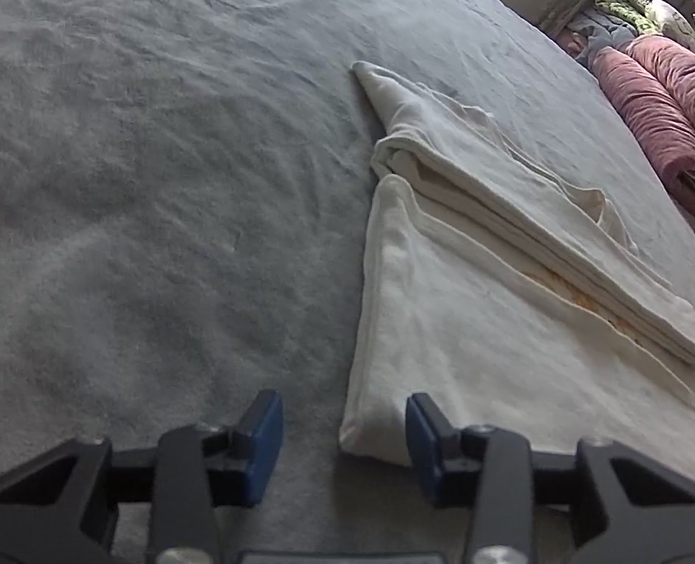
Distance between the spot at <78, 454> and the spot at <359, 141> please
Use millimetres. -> 250 mm.
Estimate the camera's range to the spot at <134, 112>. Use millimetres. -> 207 mm.
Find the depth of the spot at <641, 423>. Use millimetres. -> 285 mm.
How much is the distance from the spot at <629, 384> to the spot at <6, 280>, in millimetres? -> 333 mm.
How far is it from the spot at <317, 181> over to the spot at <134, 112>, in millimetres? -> 91 mm.
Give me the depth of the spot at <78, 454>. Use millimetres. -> 85 mm.
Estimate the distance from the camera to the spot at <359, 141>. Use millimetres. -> 302 mm.
